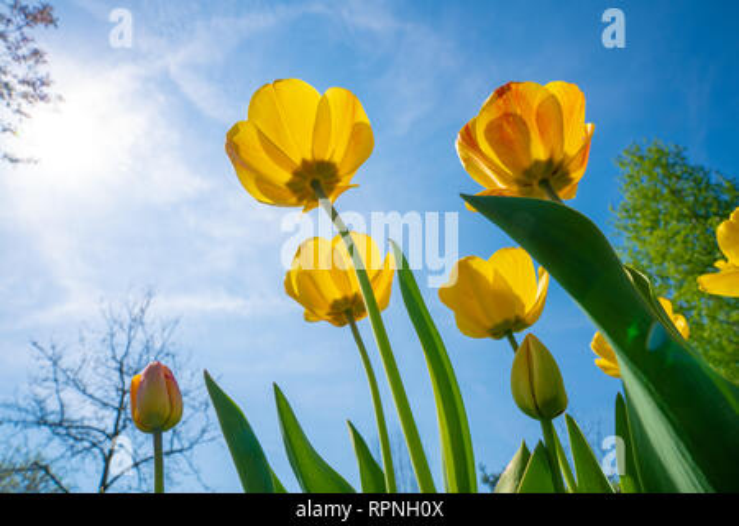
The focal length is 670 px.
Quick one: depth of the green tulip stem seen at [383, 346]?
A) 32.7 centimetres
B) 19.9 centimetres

A) 32.7 centimetres

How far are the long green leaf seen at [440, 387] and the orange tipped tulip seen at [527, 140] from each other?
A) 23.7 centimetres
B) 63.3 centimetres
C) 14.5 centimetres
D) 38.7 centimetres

C) 14.5 centimetres

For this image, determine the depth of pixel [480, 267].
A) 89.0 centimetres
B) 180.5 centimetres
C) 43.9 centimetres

C) 43.9 centimetres

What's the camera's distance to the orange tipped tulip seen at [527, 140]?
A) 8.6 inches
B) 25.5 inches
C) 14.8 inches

C) 14.8 inches

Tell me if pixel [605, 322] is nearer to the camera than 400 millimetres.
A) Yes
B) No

A) Yes

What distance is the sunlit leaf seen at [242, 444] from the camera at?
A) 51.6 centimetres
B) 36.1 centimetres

B) 36.1 centimetres

